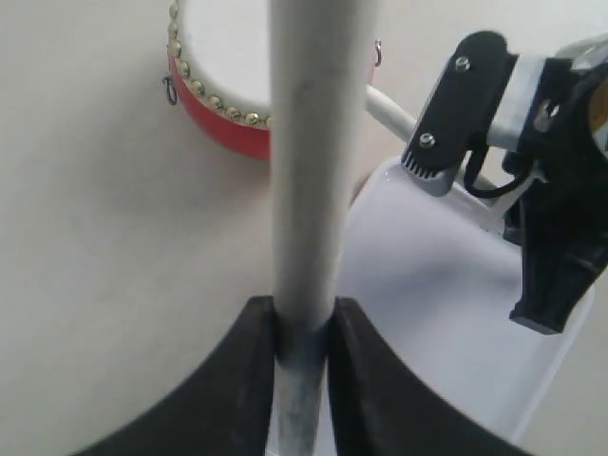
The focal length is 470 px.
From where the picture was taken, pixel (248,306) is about 4.3 inches away.
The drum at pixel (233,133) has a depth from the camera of 12.1 inches.
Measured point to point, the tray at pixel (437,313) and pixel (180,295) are 7.9 inches apart.
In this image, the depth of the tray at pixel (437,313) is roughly 14.5 inches.
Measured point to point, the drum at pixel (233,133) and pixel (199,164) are 3.0 inches apart.
